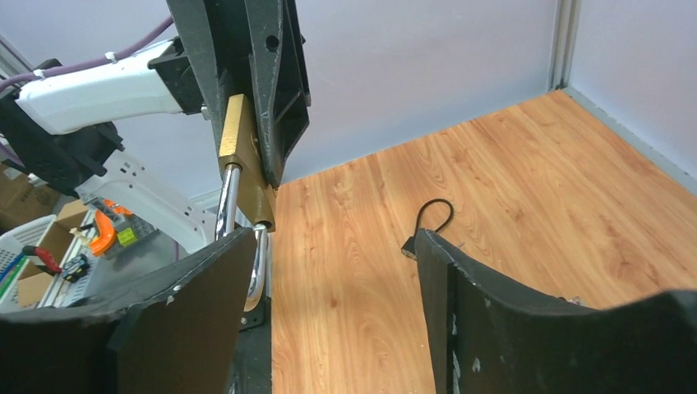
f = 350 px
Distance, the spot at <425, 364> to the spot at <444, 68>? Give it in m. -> 0.596 metres
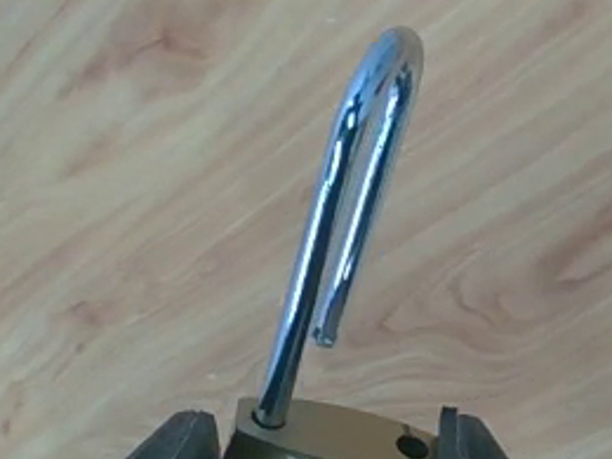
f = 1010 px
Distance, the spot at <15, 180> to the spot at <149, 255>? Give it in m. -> 0.119 metres
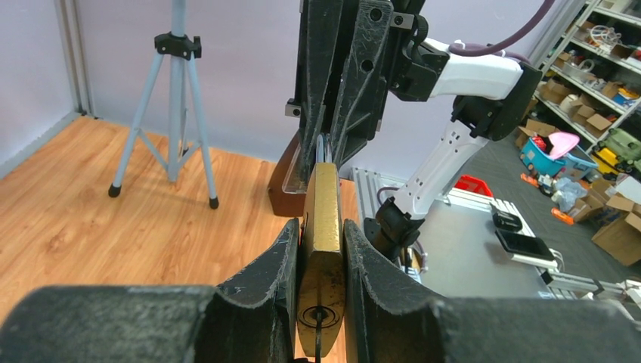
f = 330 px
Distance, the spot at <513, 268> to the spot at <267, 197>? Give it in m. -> 0.660 metres
